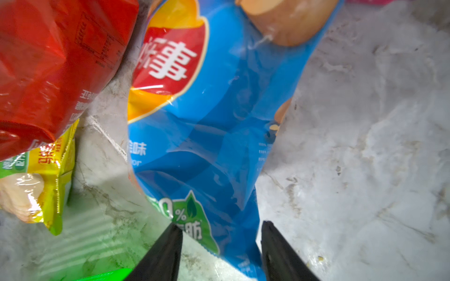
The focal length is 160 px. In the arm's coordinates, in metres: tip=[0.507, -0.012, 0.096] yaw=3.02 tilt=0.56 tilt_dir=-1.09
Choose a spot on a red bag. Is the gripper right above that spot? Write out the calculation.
Red bag: at (64, 39)
Spot straight below the gripper: (247, 190)
Gap right in the image ≈ -0.125 m
Gap up in the image ≈ 0.122 m
Image right, in the arm's axes = (cos(yaw), sin(yaw)) = (cos(3.02), sin(3.02)) = (-0.993, 0.121)
Image up, in the arm's axes = (-sin(yaw), cos(yaw)) = (-0.121, -0.993)
Move = gap right · image right + gap up · image up = -0.125 · (-0.993, 0.121) + 0.122 · (-0.121, -0.993) = (0.109, -0.136) m
New position = tip + move = (0.507, -0.012) + (0.109, -0.136) = (0.616, -0.148) m
Length of the move = √(0.109² + (-0.136)²) = 0.174 m
Lined up (within 0.02 m)? 0.174 ≥ 0.02, so no
